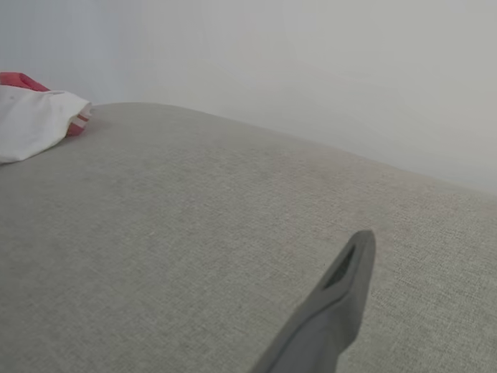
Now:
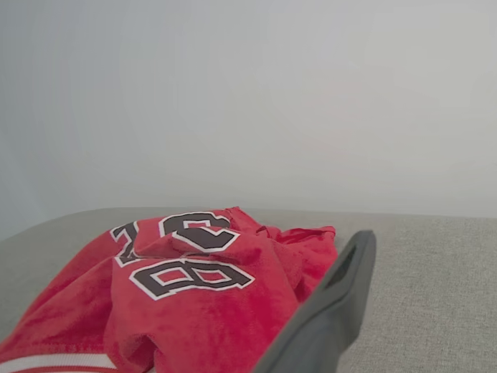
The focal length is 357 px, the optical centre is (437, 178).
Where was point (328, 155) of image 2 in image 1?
[421, 99]
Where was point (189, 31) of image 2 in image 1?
out of view
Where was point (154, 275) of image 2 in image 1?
out of view
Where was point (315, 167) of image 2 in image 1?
[402, 111]
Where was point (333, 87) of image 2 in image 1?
[450, 2]
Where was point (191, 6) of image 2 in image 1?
out of view
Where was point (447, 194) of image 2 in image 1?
out of view
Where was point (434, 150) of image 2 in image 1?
out of view
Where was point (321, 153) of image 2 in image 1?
[413, 94]
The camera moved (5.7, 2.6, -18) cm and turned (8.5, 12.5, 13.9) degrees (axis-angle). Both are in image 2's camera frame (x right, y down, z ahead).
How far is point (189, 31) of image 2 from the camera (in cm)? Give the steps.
Same point in image 1: out of view, so can't triangulate
Depth by eye: about 56.6 cm
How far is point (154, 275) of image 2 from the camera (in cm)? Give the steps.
Same point in image 1: out of view, so can't triangulate
Depth by eye: about 21.9 cm
